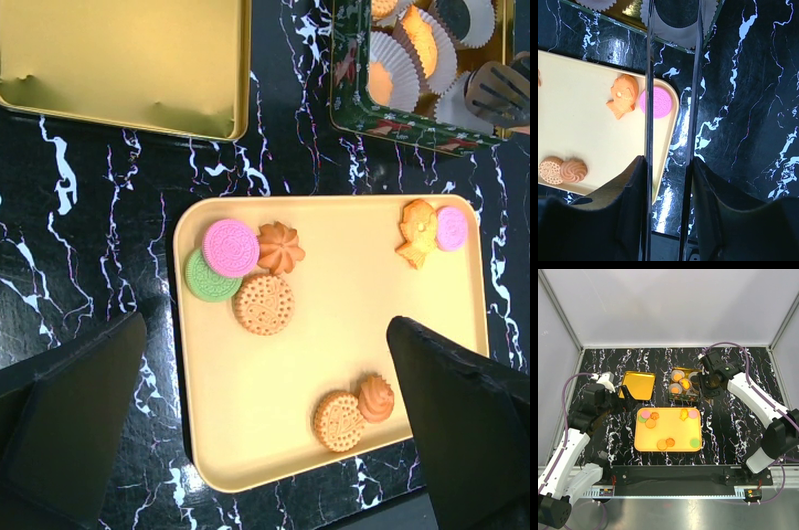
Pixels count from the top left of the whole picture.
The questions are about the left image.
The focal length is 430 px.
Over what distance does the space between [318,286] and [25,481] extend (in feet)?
0.990

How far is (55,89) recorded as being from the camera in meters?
0.292

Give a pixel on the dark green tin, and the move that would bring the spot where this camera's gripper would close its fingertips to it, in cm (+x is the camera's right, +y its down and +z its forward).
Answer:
(414, 125), offset (12.7, -14.0, 21.6)

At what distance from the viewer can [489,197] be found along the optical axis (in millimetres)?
457

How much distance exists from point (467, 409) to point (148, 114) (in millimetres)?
294

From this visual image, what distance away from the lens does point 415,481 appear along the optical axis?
15.95 inches

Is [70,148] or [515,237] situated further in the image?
[515,237]

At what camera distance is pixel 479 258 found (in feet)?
1.407

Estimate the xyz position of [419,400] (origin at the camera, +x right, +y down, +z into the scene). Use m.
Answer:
(0.043, 0.038, 0.119)

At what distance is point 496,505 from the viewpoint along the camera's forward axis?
78 mm

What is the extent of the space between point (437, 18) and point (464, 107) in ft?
0.294

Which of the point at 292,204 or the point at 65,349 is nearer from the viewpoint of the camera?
the point at 65,349

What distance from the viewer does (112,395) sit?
0.393 feet

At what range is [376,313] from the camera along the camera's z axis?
38.9 centimetres

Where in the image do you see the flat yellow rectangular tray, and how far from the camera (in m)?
(326, 332), 0.367 m

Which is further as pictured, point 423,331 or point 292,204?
point 292,204

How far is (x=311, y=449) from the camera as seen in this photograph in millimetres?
357

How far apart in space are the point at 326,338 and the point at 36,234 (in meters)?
0.234

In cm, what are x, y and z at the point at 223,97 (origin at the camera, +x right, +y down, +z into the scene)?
(-3.2, -13.2, 33.8)
